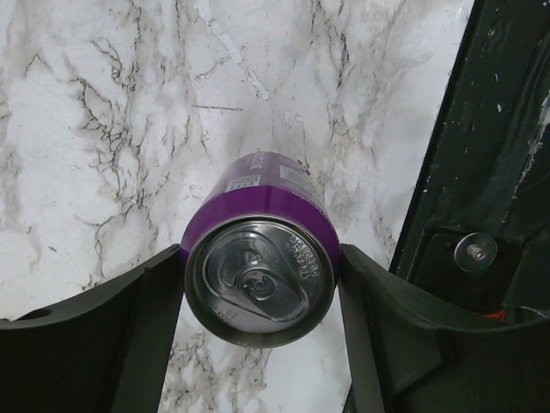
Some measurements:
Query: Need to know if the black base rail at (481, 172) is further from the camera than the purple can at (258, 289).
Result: Yep
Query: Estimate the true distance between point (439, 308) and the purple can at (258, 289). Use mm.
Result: 62 mm
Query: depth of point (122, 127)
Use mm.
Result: 214 mm
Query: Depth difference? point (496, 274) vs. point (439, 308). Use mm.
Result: 167 mm
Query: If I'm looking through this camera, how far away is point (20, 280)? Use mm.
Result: 247 mm
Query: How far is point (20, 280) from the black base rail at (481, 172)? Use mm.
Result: 338 mm
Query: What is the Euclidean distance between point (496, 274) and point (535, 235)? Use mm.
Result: 37 mm
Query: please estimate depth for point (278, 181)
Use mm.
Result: 133 mm
